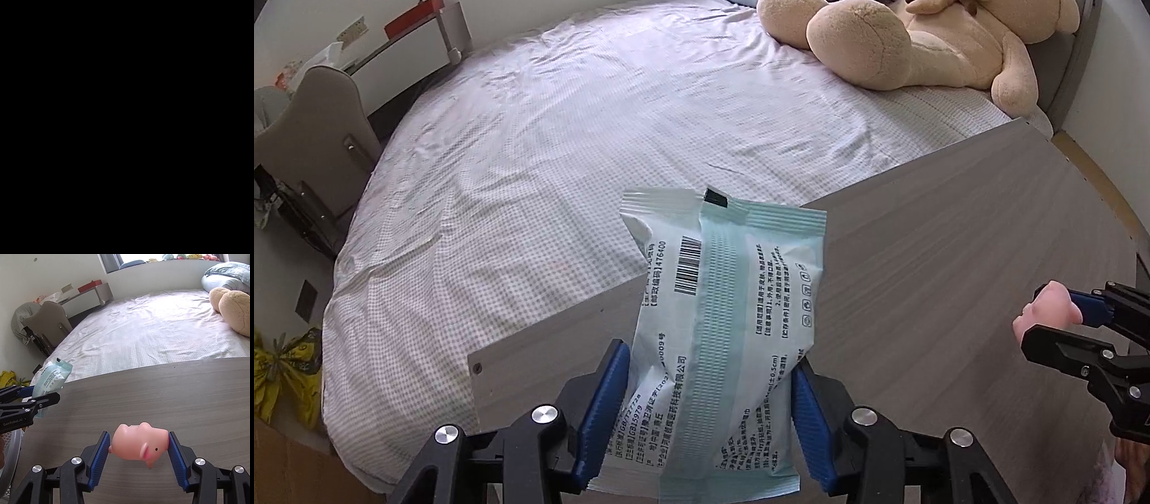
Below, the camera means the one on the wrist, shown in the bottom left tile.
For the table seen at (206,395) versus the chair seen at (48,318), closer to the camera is the table.
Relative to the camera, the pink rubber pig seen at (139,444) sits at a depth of 10 cm.
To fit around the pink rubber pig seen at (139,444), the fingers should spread 4 cm.
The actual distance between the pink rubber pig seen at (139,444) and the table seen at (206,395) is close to 13 cm.
